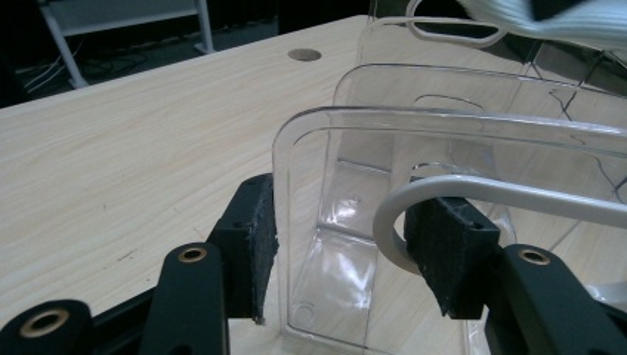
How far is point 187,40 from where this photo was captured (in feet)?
7.19

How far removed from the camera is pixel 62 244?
8.35 inches

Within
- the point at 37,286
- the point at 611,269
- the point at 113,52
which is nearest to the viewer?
the point at 37,286

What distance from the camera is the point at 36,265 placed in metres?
0.20

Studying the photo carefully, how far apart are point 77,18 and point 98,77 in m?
0.30

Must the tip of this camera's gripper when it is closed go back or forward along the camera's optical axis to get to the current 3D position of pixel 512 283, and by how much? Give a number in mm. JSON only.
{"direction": "back", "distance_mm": 54}

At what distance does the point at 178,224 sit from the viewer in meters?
0.23

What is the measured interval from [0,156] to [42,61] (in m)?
1.98

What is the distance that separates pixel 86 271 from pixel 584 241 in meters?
0.34

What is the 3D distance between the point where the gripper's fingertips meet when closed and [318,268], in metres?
0.11

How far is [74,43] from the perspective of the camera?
5.829ft

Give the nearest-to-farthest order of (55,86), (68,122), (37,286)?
(37,286), (68,122), (55,86)

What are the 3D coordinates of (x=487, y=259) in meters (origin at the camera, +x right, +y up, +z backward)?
(0.037, -0.018, -0.069)

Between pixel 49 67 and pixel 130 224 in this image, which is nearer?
pixel 130 224

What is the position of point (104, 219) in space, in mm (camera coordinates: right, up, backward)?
(-151, -30, -230)

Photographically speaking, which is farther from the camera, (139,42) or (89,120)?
(139,42)

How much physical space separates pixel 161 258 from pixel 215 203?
0.182ft

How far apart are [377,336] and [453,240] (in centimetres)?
13.1

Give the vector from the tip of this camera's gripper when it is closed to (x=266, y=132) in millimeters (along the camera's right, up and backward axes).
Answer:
(-56, 53, -209)

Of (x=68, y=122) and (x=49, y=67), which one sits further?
(x=49, y=67)

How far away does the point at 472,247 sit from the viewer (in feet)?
0.22

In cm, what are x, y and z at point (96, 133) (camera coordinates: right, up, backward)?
(-20.8, 4.2, -30.5)

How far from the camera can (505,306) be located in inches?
2.51

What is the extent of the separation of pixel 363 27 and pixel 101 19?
1.62 meters

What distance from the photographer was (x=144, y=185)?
0.846 feet

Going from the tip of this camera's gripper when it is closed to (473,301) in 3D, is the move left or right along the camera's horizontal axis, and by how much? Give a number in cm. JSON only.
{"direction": "right", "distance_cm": 2.7}

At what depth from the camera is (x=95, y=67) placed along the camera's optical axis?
1.82 metres
